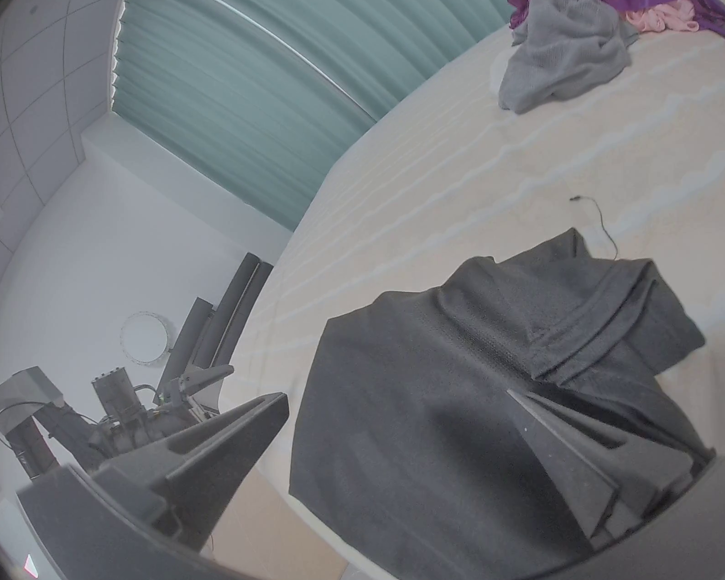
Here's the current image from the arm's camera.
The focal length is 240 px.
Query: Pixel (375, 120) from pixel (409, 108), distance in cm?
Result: 77.6 cm
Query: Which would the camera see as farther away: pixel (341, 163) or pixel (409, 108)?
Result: Pixel (341, 163)
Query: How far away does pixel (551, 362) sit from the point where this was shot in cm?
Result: 9.1 cm
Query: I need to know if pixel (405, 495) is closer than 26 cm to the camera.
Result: Yes
